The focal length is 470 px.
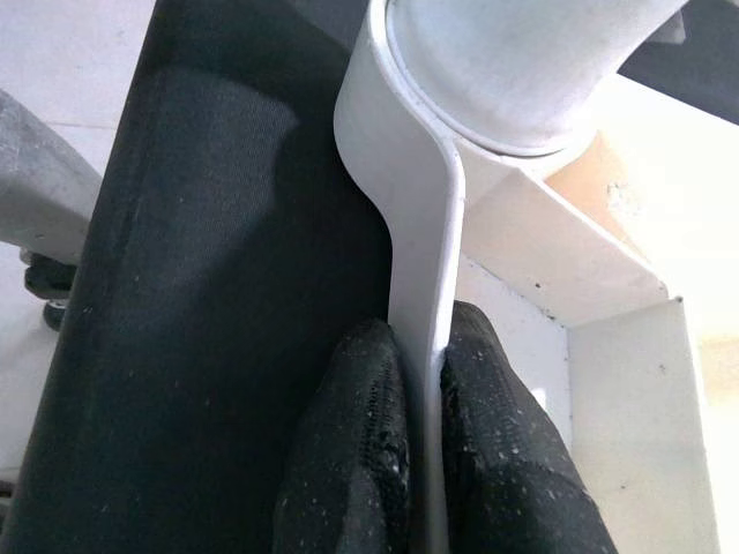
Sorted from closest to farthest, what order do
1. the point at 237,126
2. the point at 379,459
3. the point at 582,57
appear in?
the point at 379,459, the point at 582,57, the point at 237,126

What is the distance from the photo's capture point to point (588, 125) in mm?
124

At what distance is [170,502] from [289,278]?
58 millimetres

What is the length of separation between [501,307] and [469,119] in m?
0.075

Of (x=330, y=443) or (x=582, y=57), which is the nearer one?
(x=330, y=443)

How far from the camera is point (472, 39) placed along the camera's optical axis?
0.097m

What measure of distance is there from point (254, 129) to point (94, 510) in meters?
0.102

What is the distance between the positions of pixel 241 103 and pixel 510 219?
0.284 feet

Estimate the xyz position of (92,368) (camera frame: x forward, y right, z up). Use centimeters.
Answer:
(10.1, -6.1, -2.1)

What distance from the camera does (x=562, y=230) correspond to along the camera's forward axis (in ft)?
0.453

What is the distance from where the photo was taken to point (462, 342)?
7.4 cm

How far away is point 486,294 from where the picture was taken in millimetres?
159

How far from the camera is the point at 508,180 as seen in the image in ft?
0.406

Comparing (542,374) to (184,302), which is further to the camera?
(542,374)

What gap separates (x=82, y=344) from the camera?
10.3 centimetres

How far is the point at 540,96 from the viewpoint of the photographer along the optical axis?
0.104 m

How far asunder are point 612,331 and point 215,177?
142mm

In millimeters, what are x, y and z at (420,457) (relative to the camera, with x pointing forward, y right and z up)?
(72, 8, -28)

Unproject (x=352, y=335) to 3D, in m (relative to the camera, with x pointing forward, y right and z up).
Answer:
(0.082, -0.003, -0.011)

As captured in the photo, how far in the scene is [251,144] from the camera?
0.135m

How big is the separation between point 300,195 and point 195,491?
7.9 centimetres

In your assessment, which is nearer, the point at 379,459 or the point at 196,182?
the point at 379,459

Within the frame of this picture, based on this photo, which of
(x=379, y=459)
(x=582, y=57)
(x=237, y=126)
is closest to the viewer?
(x=379, y=459)
